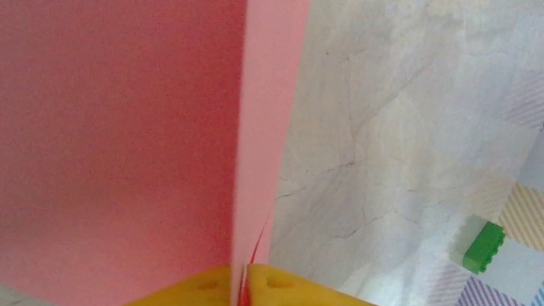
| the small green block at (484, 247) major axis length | 7.2 cm |
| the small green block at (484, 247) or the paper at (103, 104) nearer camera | the paper |
